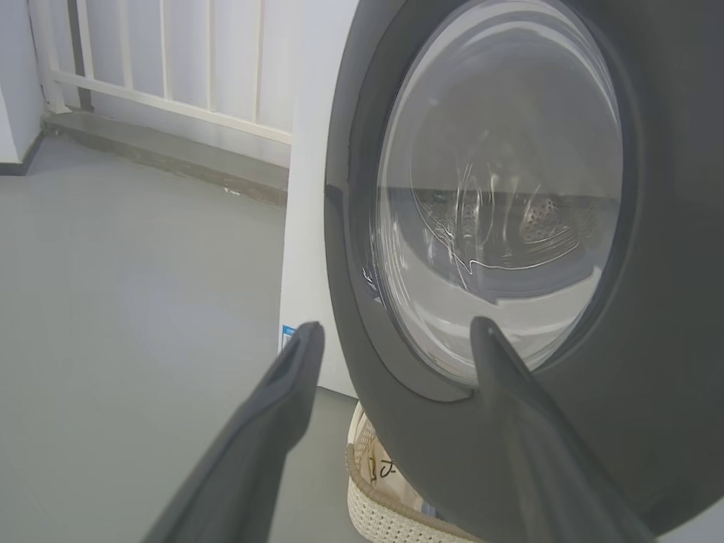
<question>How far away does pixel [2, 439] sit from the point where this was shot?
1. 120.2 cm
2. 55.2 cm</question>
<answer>2</answer>
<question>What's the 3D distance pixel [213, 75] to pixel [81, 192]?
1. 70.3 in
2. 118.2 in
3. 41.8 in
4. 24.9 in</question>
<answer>4</answer>
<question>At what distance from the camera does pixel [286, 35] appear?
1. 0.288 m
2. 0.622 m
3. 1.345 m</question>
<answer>3</answer>
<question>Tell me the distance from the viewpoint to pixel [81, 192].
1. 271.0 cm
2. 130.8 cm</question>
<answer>2</answer>
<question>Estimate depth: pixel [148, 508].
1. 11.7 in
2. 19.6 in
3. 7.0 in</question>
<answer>2</answer>
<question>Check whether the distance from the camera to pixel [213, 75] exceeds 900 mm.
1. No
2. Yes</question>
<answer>2</answer>
